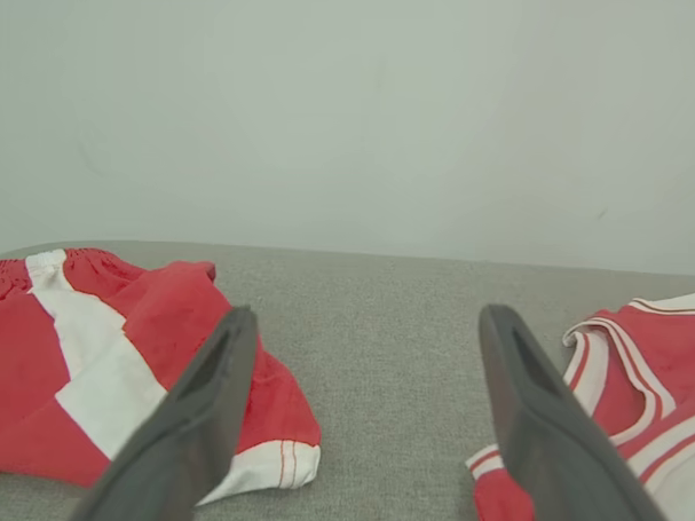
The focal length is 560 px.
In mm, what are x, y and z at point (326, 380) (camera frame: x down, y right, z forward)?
(65, -10, 298)

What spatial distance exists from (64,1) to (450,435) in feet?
1.807

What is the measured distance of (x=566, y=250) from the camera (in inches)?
25.11

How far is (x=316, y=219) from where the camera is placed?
63.1 cm

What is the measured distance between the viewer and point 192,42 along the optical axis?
562 millimetres

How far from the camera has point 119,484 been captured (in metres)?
0.067

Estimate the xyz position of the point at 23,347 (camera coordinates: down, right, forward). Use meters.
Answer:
(0.044, -0.164, 0.284)

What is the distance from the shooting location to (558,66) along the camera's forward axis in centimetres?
56.0

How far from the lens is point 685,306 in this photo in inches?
15.78

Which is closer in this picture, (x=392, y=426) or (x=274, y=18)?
(x=392, y=426)

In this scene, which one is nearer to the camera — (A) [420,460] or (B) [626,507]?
(B) [626,507]

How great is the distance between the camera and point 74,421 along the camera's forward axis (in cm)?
23.2

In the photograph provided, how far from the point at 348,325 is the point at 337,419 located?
87 millimetres

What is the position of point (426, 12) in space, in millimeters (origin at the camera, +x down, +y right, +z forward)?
(-243, 78, 544)

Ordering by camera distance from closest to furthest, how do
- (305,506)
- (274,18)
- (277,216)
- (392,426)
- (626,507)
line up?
(626,507), (305,506), (392,426), (274,18), (277,216)

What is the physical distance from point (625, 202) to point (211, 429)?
0.634 metres

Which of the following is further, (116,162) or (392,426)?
(116,162)

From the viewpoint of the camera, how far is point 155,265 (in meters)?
0.436

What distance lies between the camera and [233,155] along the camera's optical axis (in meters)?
0.604

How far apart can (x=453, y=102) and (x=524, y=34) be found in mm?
93

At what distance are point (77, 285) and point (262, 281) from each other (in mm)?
123

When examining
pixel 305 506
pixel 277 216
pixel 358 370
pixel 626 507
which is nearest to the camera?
pixel 626 507

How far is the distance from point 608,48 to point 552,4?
0.074 m
